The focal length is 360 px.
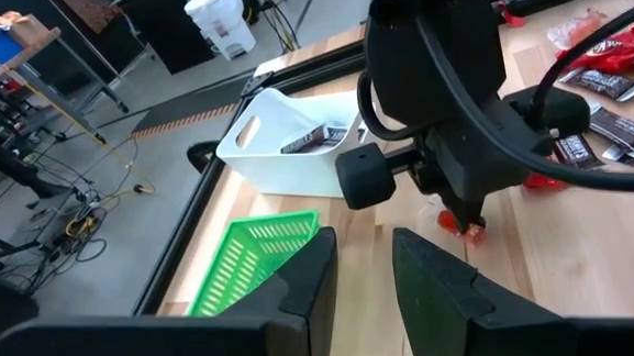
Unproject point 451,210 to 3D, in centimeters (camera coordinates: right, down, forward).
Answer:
(11.1, 2.7, 29.1)

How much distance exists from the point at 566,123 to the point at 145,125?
381.7cm

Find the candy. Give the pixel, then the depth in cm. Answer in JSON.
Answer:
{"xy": [471, 235], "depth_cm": 30.7}

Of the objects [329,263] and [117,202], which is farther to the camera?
[117,202]

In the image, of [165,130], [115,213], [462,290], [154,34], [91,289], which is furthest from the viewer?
[154,34]

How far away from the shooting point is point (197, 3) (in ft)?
10.917

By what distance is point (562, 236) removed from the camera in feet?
0.894

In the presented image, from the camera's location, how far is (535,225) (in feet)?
0.946

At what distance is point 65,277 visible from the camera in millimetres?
2336

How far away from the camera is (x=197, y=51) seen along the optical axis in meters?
3.948

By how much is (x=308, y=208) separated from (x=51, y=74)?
4.376m

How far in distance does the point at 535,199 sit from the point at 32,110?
495.4 centimetres

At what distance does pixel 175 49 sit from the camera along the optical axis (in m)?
3.958

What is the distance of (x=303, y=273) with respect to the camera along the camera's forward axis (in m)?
0.074

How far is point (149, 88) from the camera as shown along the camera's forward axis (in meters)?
4.342

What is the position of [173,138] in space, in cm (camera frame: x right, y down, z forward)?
(-121.2, -32.9, 305.4)

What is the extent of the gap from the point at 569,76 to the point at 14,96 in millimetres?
4973

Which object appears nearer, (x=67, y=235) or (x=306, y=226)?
(x=306, y=226)
